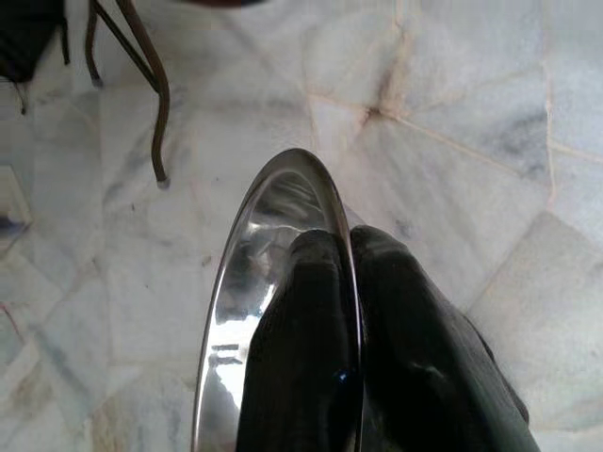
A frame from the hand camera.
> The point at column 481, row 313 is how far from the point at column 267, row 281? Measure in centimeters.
52.7cm.
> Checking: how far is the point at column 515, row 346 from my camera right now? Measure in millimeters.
586mm.
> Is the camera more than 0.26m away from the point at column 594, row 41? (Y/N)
Y.
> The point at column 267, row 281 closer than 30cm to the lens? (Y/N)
Y.
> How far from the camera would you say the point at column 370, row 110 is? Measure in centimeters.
74.1cm.
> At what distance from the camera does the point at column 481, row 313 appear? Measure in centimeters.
61.2cm.
